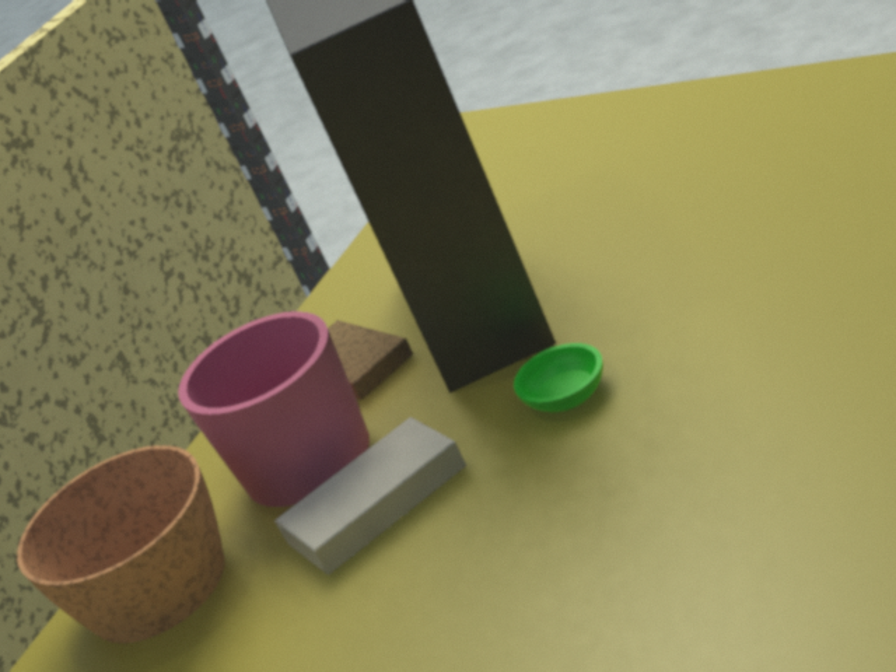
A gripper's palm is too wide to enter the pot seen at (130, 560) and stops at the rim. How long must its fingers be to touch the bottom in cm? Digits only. 5.6
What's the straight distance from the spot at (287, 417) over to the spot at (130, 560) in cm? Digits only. 11.6
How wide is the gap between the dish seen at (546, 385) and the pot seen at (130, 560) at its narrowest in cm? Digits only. 17.8
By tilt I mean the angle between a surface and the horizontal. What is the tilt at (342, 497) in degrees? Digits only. 0
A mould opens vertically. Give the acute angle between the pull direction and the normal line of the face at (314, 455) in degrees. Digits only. 85
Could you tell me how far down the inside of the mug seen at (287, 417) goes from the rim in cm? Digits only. 6.8
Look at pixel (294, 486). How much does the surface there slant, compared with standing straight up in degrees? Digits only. 5
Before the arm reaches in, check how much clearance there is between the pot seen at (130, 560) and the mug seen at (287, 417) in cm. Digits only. 1.6
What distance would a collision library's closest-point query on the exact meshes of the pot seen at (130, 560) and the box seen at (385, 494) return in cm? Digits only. 3.3
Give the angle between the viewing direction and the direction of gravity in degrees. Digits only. 60
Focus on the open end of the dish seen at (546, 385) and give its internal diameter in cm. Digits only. 4.6
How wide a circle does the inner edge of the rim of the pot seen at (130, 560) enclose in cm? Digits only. 10.3
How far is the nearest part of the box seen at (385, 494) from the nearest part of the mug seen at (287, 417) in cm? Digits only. 1.6
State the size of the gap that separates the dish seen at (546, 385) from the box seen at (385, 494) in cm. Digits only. 4.6
